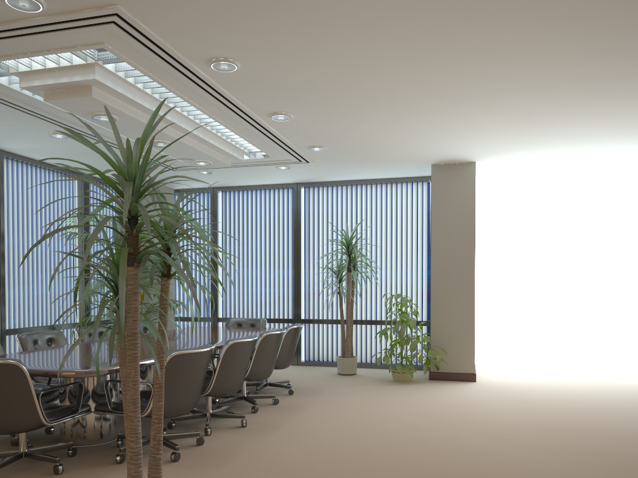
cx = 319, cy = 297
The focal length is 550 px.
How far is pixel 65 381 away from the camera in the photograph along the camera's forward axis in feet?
15.1

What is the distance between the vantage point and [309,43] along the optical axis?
3.87 meters

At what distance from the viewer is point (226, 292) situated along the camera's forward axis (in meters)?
9.66

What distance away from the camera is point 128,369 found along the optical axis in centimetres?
212

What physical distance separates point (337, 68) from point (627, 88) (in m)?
2.56

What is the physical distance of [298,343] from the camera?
30.1 ft

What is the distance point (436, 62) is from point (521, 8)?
0.89 m

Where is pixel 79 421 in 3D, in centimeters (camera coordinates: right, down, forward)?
(-199, 103, 457)

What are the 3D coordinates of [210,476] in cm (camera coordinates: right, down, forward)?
(-76, 126, 385)

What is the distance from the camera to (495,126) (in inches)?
231

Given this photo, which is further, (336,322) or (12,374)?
(336,322)

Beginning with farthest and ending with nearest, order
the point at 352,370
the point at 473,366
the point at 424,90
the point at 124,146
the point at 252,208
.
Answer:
the point at 252,208
the point at 352,370
the point at 473,366
the point at 124,146
the point at 424,90

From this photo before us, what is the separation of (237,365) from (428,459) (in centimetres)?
189

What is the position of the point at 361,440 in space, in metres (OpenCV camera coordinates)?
(0.37, 1.24, 4.75)

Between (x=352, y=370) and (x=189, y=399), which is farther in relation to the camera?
(x=352, y=370)

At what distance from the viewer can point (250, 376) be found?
576 centimetres

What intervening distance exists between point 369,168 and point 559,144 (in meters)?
2.58

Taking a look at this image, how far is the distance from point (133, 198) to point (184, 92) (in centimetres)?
316

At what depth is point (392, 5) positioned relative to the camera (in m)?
3.34

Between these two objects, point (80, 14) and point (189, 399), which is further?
point (189, 399)

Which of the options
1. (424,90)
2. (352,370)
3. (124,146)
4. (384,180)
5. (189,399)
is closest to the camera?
(189,399)

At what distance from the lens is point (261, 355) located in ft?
18.9

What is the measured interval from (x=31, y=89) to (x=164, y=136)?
136 cm
